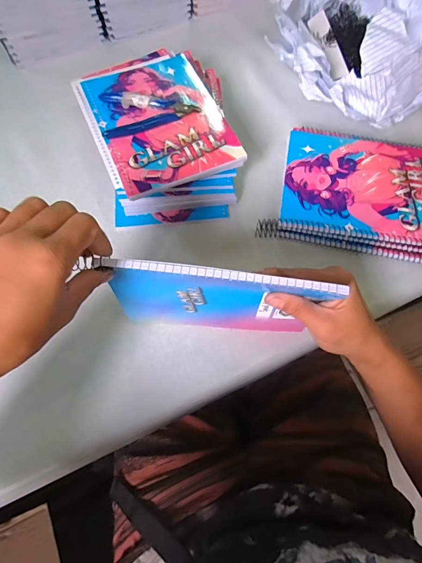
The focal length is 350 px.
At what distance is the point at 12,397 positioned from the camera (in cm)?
36.4

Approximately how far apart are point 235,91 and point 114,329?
0.415 m

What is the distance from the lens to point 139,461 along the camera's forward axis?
44.9 cm

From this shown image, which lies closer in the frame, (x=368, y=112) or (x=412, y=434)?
(x=412, y=434)

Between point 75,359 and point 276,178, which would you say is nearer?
point 75,359

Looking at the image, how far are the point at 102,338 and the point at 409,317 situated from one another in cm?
98.3

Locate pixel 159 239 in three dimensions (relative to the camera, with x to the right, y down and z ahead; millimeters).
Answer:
(-66, -55, 439)

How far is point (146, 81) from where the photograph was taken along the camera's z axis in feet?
1.466

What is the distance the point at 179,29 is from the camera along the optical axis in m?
0.616

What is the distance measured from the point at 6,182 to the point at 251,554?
512mm

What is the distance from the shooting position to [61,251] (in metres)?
0.207

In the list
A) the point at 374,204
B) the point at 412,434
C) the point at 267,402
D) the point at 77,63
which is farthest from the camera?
the point at 77,63

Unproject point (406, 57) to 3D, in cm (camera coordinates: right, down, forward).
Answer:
(24.9, -28.6, 43.3)

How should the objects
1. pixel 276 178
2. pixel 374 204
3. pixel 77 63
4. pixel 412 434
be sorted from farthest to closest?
pixel 77 63, pixel 276 178, pixel 374 204, pixel 412 434

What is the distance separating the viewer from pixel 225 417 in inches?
20.80

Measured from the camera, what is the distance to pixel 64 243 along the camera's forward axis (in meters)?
0.210

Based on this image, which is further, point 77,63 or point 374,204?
point 77,63

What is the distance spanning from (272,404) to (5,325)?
41.7 cm

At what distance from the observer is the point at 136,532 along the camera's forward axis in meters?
0.413

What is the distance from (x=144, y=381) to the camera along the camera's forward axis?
372 millimetres

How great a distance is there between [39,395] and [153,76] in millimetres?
414

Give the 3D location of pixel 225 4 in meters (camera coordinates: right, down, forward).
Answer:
(0.026, -0.511, 0.622)

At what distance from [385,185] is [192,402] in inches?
13.75
